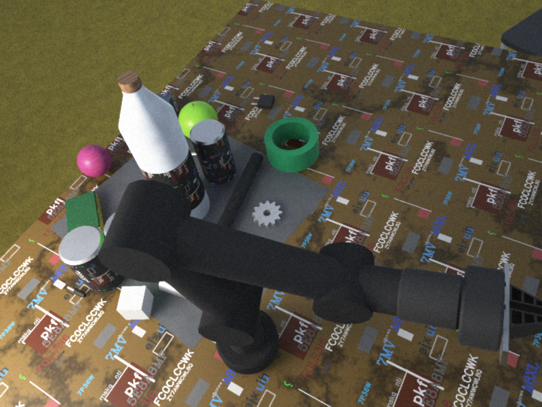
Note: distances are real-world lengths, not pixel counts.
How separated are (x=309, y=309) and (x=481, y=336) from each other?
11.98 inches

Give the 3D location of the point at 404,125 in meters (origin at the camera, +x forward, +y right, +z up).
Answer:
(0.937, 0.275, 0.161)

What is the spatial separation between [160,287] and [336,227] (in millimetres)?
323

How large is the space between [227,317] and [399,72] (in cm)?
74.0

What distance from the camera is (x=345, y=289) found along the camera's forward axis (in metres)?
0.526

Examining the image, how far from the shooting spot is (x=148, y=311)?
74.5 cm

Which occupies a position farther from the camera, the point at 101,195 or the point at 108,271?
the point at 101,195

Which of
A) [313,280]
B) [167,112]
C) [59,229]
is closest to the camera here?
[313,280]

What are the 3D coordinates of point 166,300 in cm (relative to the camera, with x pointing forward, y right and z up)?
(76.6, -17.7, -16.5)

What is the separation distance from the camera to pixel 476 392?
628mm

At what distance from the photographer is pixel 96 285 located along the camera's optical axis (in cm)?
76.3

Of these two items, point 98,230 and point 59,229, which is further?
point 59,229

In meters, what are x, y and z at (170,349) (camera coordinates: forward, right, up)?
(0.717, -0.159, -0.230)

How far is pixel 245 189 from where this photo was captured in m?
0.862

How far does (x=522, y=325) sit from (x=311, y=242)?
15.26 inches

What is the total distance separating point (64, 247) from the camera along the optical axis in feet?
2.366

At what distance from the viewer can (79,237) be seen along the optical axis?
2.393 feet

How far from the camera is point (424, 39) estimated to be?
1094 mm

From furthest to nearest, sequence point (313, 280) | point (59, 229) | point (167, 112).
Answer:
1. point (59, 229)
2. point (167, 112)
3. point (313, 280)

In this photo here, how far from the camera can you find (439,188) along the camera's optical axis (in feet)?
2.736

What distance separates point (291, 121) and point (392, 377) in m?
0.511

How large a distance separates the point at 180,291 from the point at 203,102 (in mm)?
541
